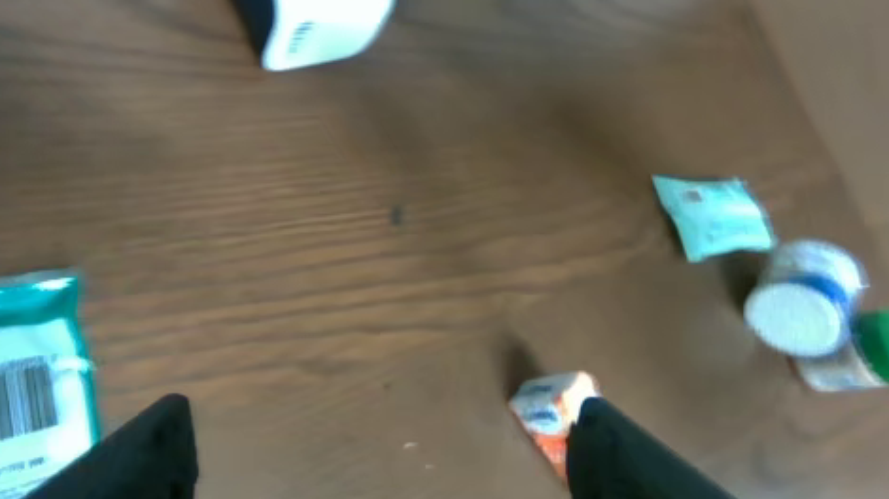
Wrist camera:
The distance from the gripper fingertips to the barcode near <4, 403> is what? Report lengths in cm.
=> 22.4
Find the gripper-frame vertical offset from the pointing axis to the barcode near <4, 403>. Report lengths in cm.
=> down 10.8
